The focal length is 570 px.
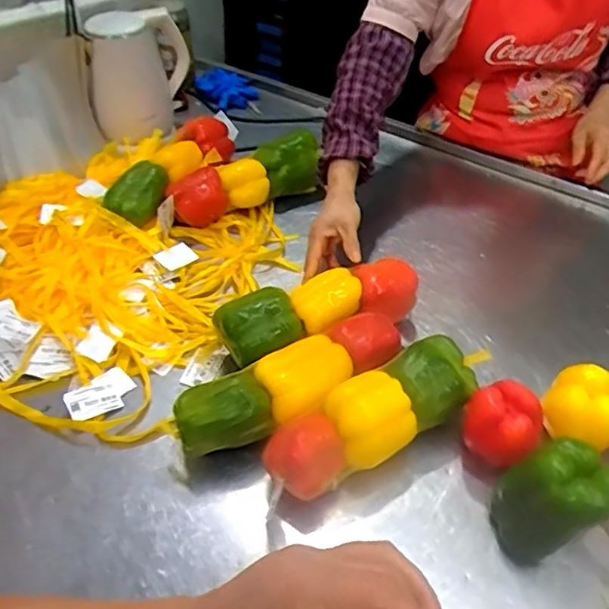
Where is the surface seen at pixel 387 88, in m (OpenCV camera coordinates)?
(0.122, -0.316, 0.841)

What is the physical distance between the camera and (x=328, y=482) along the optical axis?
590 millimetres

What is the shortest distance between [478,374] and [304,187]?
0.45 m

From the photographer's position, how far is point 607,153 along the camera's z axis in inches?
36.00

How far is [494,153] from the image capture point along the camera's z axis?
1.07 m

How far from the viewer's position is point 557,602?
0.55 m

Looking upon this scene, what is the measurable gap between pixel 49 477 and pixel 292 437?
0.28 meters

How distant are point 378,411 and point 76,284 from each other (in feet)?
1.47

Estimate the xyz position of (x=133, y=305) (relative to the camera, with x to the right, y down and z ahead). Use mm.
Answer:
(-234, 2, 785)

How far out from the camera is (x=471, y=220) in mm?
1032

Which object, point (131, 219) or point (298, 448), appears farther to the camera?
point (131, 219)

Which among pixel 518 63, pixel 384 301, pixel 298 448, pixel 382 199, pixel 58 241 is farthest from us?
pixel 382 199

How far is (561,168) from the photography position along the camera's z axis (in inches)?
40.48

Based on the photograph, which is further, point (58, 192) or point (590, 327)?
point (58, 192)

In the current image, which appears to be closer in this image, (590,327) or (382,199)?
(590,327)

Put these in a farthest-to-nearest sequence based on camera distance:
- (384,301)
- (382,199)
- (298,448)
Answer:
(382,199)
(384,301)
(298,448)

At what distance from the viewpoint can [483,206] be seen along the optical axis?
109.4 centimetres

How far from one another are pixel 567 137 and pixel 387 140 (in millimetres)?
319

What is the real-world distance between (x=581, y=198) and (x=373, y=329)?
0.56 metres

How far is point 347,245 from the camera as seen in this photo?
748 millimetres

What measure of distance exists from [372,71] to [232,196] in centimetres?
29.1

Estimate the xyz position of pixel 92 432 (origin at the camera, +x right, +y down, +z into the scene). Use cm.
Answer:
(-24.7, 14.9, 66.8)

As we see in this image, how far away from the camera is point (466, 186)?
42.45 inches
